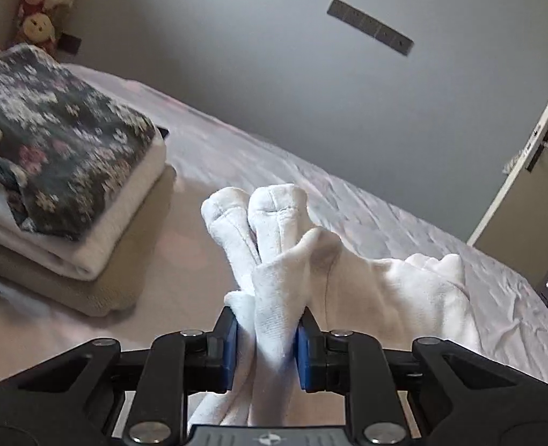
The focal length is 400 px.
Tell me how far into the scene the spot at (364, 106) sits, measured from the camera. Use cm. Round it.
The spot at (364, 106) sits about 186 cm away.
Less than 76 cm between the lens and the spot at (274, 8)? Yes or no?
no
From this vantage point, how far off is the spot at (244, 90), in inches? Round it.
Depth: 73 in.
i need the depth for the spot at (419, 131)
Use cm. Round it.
Around 187 cm.
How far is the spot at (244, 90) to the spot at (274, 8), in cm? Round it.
The distance is about 43 cm.
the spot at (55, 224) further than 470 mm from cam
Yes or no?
no
